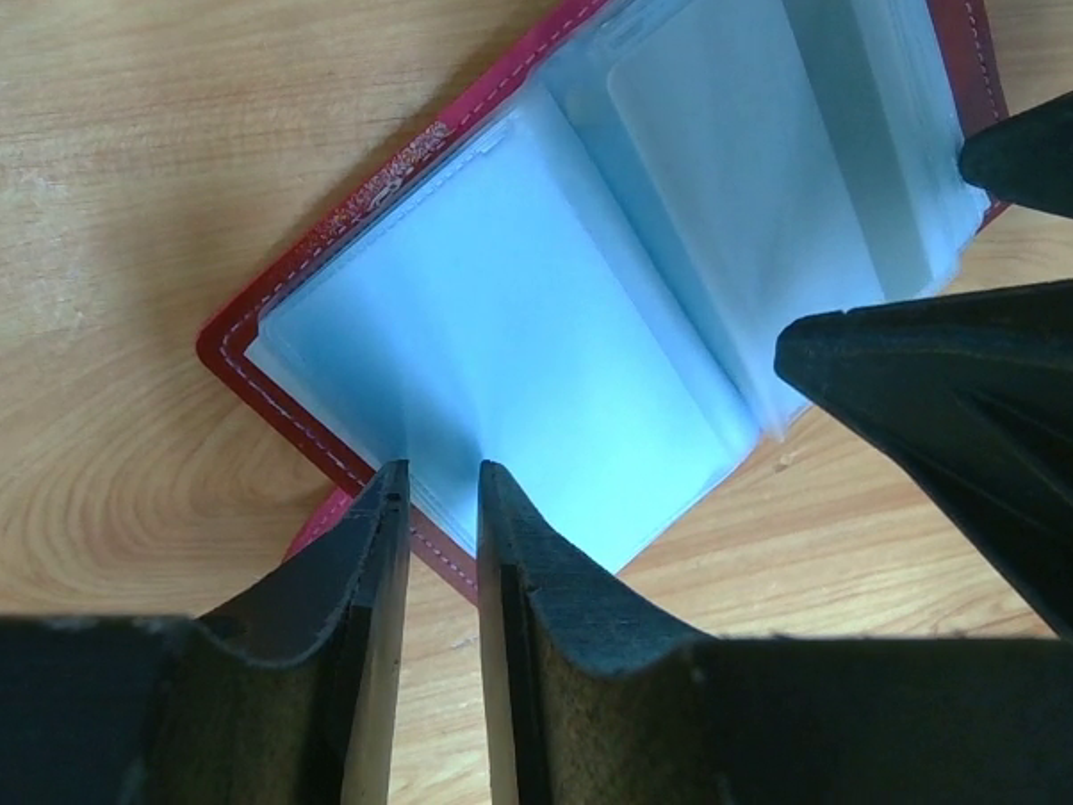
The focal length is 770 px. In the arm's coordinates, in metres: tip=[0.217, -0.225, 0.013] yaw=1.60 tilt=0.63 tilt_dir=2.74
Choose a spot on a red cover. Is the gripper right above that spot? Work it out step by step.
Red cover: pixel (232, 323)
Where the gripper would land: (439, 472)
Gap right in the image ~ -0.037 m
Gap up in the image ~ 0.032 m
Image right, in the arm's axes = (cos(yaw), sin(yaw)) = (cos(1.60), sin(1.60)) = (-0.029, 1.000)
Image up, in the arm's axes = (-sin(yaw), cos(yaw)) = (-1.000, -0.029)
Move = gap right * image right + gap up * image up = -0.037 * (-0.029, 1.000) + 0.032 * (-1.000, -0.029) = (-0.031, -0.038) m
Goal = tip + move = (0.217, -0.225) + (-0.031, -0.038) = (0.186, -0.263) m
Distance to move = sqrt((-0.031)**2 + (-0.038)**2) = 0.049 m
Lined up (within 0.02 m)? 0.049 >= 0.02, so no
